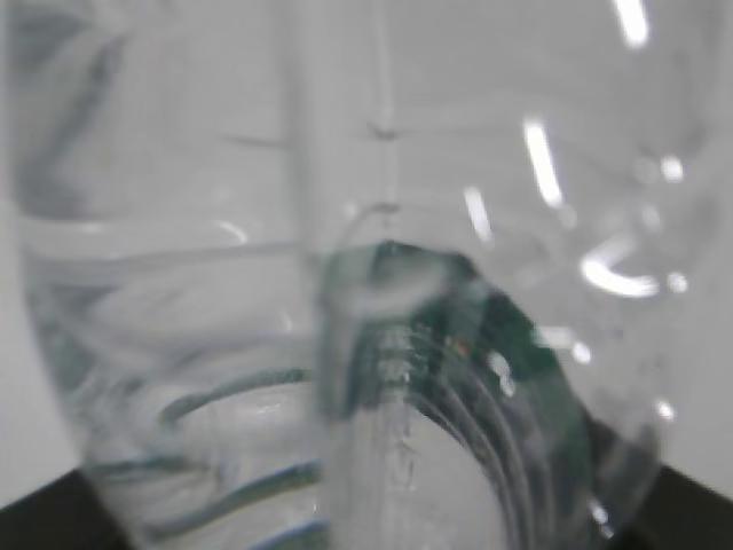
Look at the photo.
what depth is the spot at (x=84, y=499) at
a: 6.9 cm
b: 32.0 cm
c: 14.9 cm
a
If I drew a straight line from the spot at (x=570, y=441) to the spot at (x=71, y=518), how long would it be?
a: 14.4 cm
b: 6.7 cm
b
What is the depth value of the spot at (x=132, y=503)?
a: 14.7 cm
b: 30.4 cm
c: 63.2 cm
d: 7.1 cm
d
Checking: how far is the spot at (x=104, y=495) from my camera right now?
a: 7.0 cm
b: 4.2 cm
a
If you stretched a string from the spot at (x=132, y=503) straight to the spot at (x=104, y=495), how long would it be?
0.3 cm
